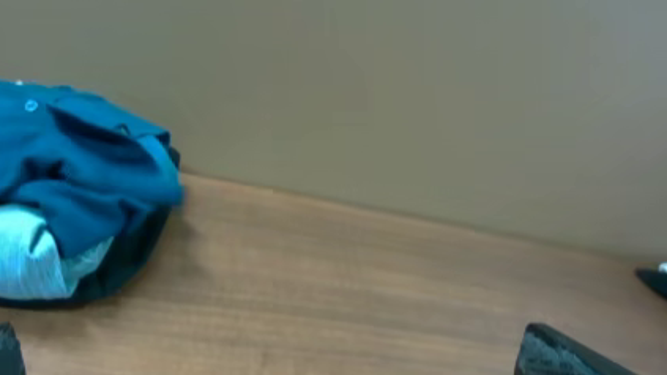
1. Going 30 inches along the direction the fingers point: short of the blue garment at (0, 142) still?
[A] No
[B] Yes
[A] No
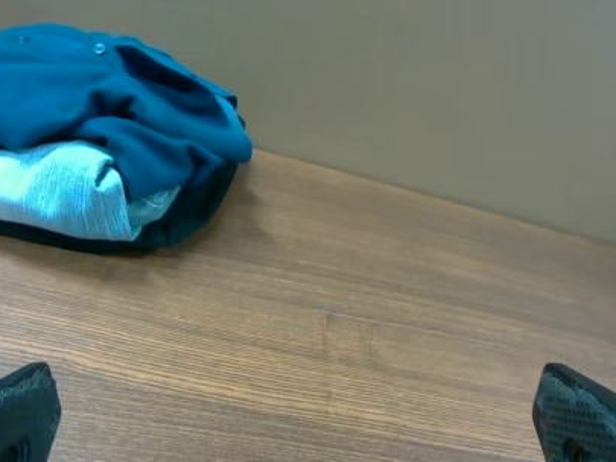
2. Going 6 inches along the direction the fingers point: short of the blue garment at (44, 84) still?
[A] Yes
[B] No
[A] Yes
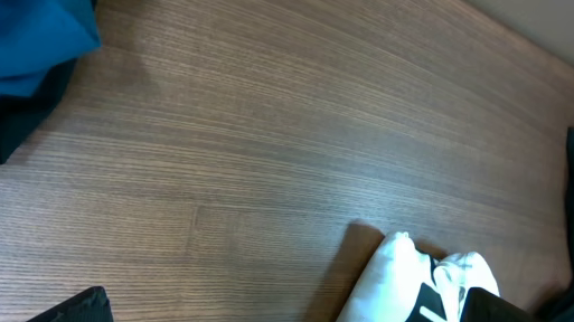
3. Going 2 inches along the direction the fingers point: short of the blue garment at (13, 26) still?
[A] No
[B] Yes
[B] Yes
